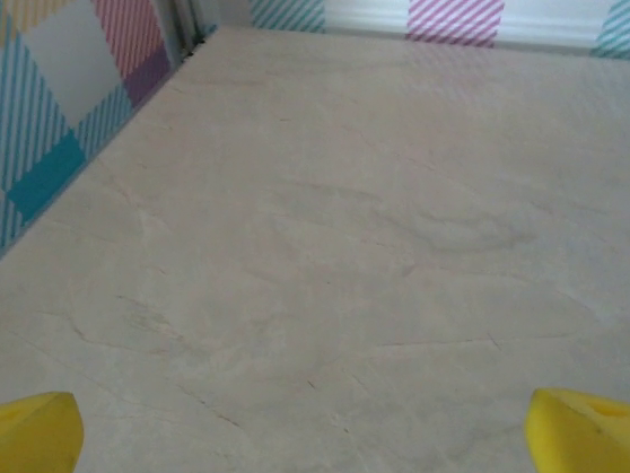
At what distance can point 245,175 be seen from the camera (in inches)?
12.86

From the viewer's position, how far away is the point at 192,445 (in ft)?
0.664

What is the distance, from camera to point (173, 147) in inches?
13.90

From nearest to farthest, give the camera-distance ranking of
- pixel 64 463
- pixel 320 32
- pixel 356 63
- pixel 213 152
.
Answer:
pixel 64 463
pixel 213 152
pixel 356 63
pixel 320 32

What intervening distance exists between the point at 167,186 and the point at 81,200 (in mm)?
63

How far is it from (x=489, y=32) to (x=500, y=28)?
10mm

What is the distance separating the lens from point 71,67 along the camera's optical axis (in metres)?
0.387

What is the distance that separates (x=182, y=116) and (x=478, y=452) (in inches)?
12.98

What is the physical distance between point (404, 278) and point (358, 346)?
0.171ft

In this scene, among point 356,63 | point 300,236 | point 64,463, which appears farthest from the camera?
point 356,63

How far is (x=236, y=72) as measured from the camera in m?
0.425

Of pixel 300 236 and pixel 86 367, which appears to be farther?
pixel 300 236

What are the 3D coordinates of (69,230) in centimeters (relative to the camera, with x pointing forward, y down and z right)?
(29.7, -0.4, -16.9)

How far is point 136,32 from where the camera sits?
18.16 inches

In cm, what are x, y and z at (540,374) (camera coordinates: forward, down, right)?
(21.9, 6.8, 11.1)

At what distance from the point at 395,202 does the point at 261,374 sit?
14.5cm

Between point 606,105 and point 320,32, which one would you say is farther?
point 320,32

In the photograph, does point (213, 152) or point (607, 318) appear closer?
point (607, 318)

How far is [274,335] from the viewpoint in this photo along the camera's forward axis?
23.9 cm

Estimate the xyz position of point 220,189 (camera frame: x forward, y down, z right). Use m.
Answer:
(0.318, -0.034, -0.068)

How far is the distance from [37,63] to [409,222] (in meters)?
0.322

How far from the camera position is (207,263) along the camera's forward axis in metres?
0.273

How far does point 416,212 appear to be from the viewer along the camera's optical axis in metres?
0.294
